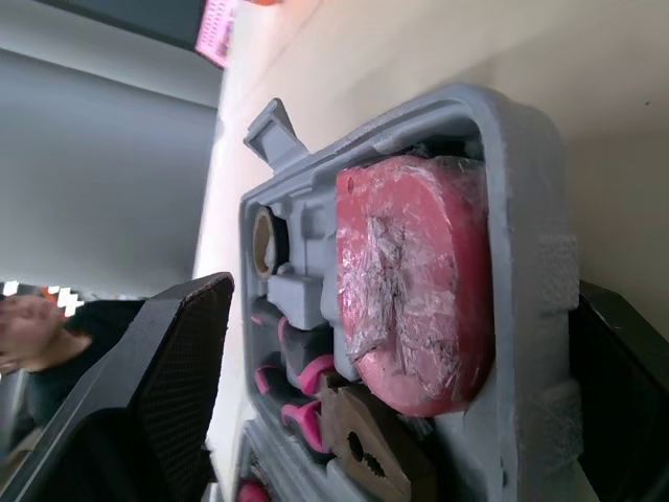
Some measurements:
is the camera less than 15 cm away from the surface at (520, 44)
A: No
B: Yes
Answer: B: Yes
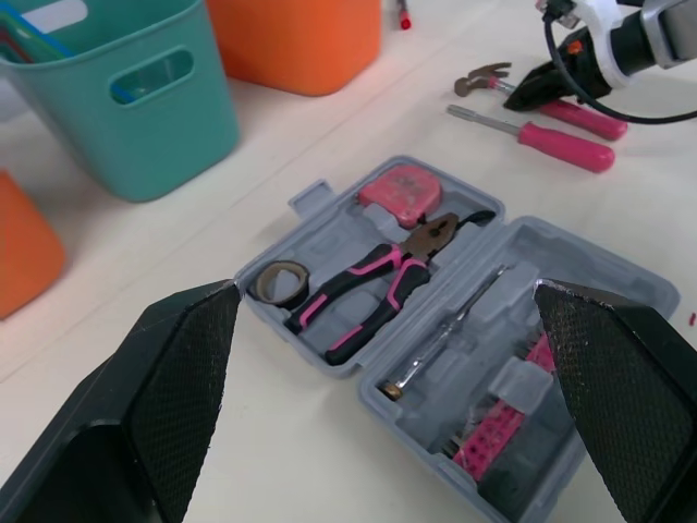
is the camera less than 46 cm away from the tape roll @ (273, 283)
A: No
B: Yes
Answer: B: Yes
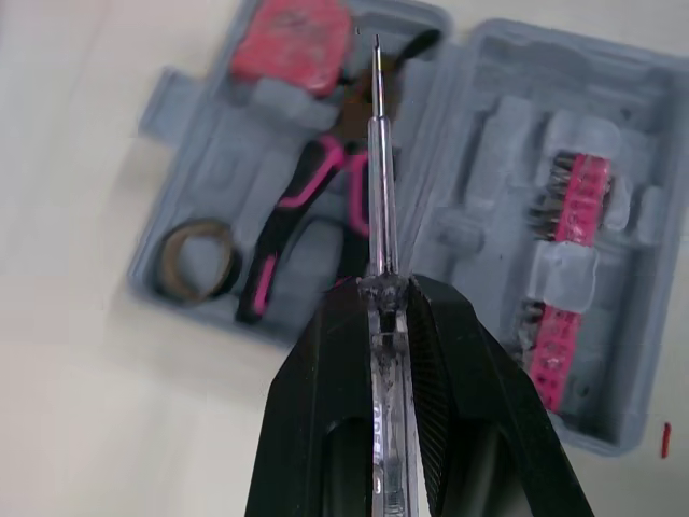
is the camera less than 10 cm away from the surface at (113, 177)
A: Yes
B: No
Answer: B: No
